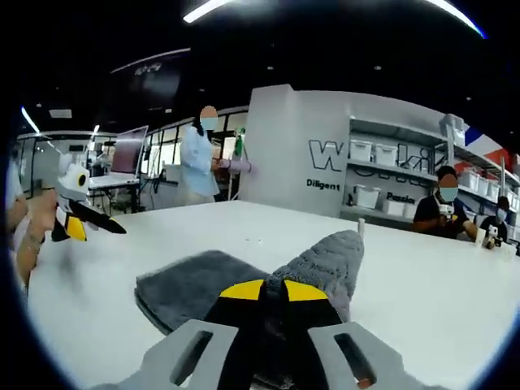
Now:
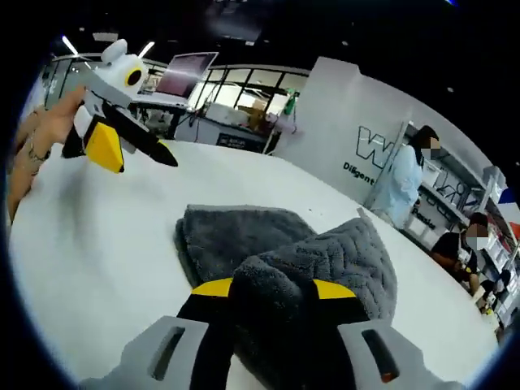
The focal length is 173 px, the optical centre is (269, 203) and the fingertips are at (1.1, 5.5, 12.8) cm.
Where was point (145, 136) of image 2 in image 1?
[101, 218]
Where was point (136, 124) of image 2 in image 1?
[93, 210]
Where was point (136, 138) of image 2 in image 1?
[96, 220]
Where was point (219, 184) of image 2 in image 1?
[165, 242]
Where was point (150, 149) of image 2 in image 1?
[107, 225]
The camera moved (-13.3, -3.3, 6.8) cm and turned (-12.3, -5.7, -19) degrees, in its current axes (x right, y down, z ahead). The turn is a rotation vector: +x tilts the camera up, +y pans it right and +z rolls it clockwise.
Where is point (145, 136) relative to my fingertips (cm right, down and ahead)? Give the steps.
Same point in image 1: (101, 218)
Lens distortion: too large to triangulate
Depth by eye ≈ 17.7 cm
Right of the camera ≈ -17.0 cm
Down from the camera ≈ -9.1 cm
From the fingertips = (right, down, depth) - fingertips = (-17.0, -9.1, 17.7) - (1.1, 5.5, 12.8) = (-18.1, -14.6, 4.9) cm
Between the fingers? no
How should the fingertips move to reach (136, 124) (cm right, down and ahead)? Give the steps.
Same point in image 1: (93, 210)
Lens distortion: too large to triangulate
Depth by eye ≈ 16.4 cm
Right of the camera ≈ -18.0 cm
Down from the camera ≈ -10.7 cm
From the fingertips = (right, down, depth) - fingertips = (-18.0, -10.7, 16.4) - (1.1, 5.5, 12.8) = (-19.1, -16.2, 3.6) cm
Between the fingers? no
